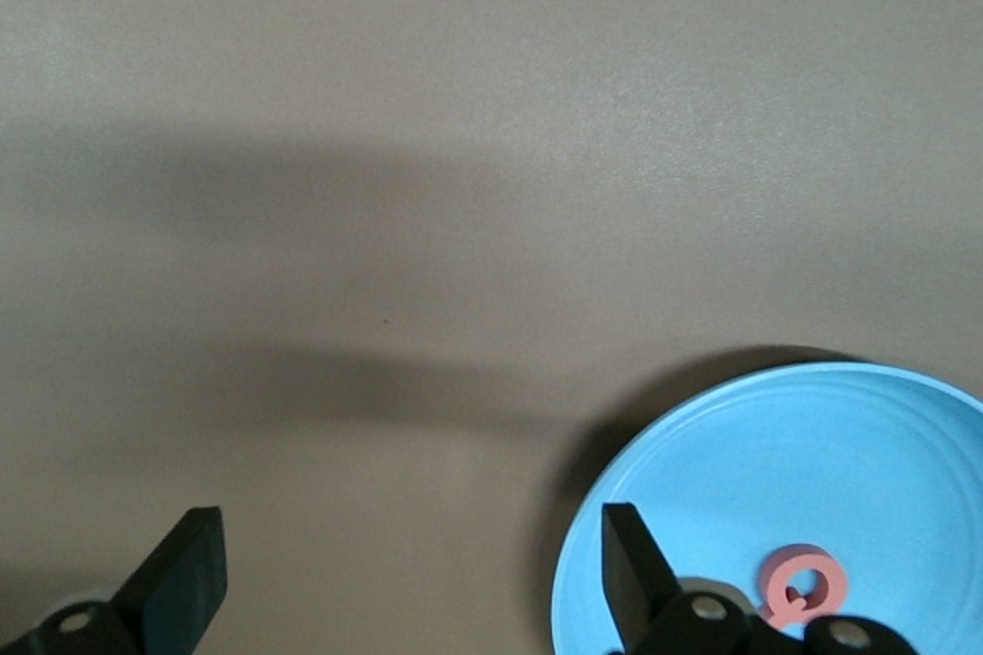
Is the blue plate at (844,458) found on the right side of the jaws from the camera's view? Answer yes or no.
yes
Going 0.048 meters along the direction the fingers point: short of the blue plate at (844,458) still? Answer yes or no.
yes
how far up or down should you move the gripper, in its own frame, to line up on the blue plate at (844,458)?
0.021 meters down
